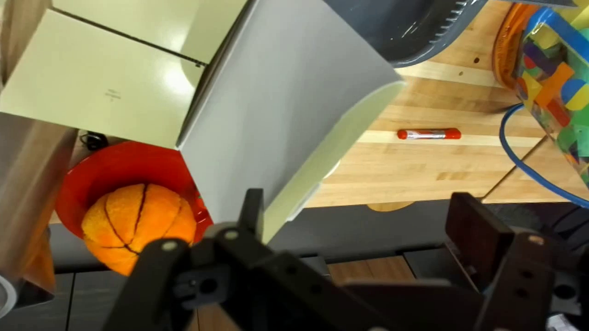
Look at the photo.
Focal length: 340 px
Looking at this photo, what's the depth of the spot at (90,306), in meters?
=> around 2.016 meters
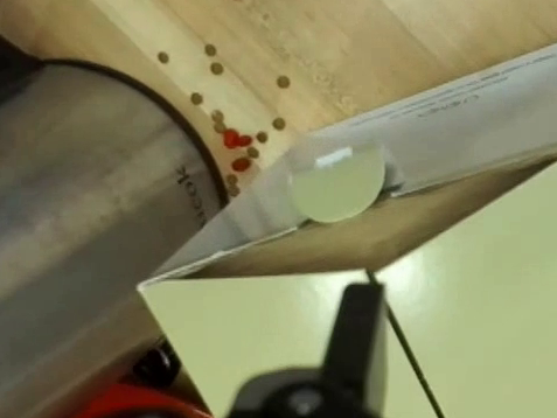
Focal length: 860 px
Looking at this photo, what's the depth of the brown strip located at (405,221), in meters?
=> around 0.245 meters
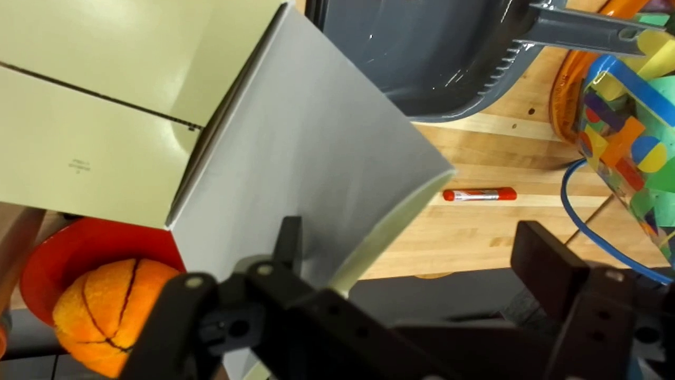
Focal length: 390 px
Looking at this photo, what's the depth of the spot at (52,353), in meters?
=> around 1.990 meters
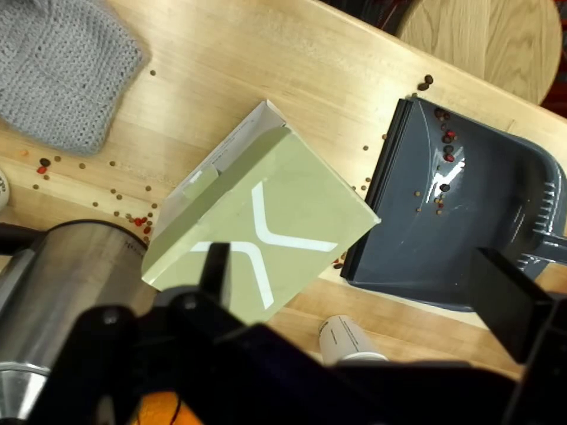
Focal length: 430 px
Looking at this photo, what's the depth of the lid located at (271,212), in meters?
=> around 0.319 meters
